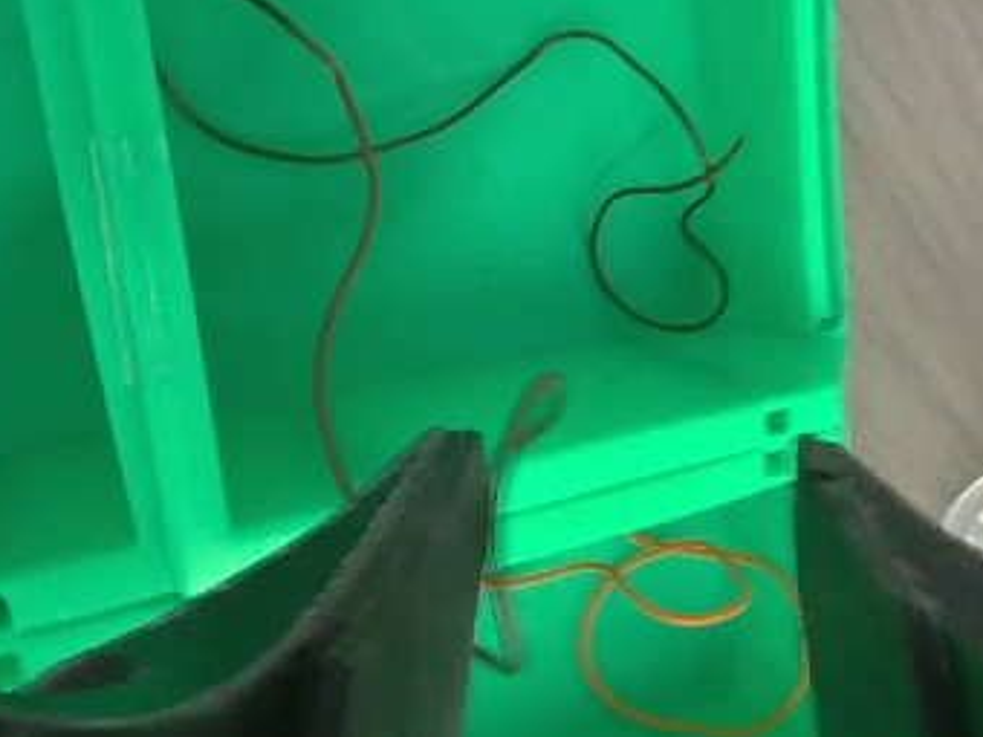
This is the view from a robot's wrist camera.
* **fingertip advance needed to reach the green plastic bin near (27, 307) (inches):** 3.1
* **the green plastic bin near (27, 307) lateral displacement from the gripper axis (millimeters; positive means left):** 135
